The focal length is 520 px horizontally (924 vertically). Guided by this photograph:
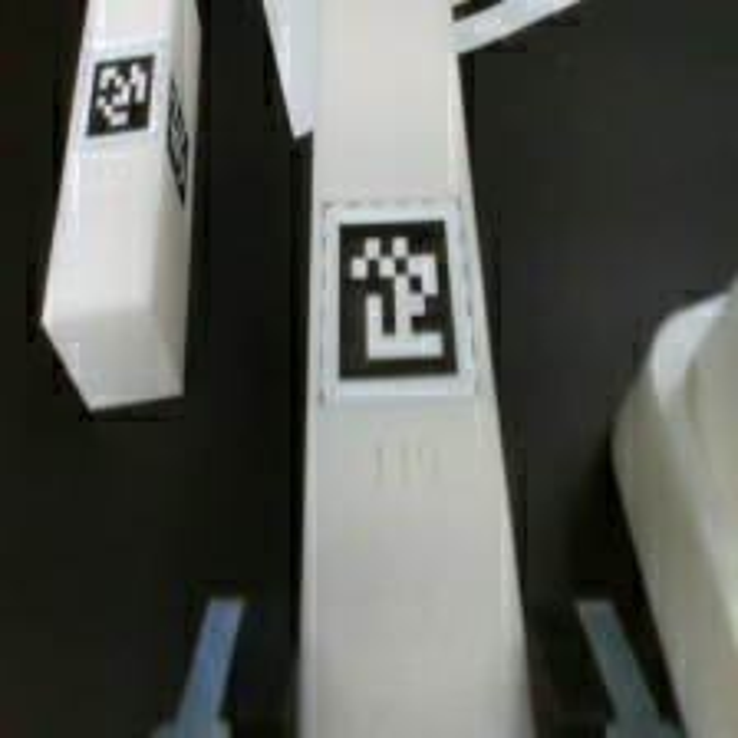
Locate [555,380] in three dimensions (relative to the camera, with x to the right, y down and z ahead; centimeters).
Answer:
(6.1, 0.3, 17.6)

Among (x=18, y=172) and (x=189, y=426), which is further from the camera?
(x=18, y=172)

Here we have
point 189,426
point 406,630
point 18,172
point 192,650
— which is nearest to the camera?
point 406,630

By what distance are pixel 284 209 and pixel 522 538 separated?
108 millimetres

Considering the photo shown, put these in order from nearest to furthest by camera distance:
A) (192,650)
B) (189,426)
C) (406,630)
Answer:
(406,630), (192,650), (189,426)

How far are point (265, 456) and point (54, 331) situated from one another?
2.47 inches

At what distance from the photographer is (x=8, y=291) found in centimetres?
18.5

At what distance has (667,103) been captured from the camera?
213mm

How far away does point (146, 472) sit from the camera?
0.166m

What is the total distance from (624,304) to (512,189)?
46mm

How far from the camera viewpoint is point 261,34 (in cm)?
22.3

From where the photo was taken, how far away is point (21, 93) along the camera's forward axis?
0.701 ft

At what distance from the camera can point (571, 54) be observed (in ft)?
0.725

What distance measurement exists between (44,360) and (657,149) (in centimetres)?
23.0

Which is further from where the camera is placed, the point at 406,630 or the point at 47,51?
the point at 47,51

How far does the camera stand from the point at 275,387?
17.5cm

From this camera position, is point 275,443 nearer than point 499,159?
Yes

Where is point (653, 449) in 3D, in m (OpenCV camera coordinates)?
(0.075, 0.013, 0.141)

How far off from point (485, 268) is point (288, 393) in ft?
0.247

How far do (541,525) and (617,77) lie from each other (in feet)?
0.396

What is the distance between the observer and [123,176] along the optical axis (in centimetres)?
16.0

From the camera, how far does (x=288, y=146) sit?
0.205 m

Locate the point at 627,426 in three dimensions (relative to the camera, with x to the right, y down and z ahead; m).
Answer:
(0.075, 0.011, 0.154)
